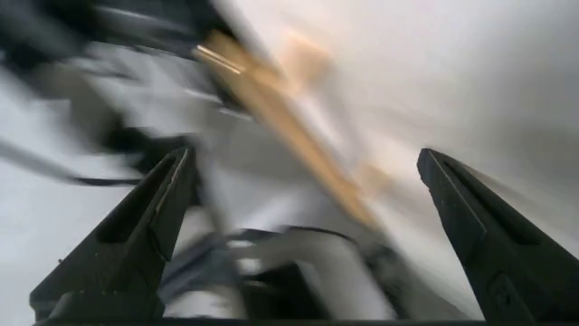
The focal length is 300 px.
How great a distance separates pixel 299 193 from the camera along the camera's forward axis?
96.0 centimetres
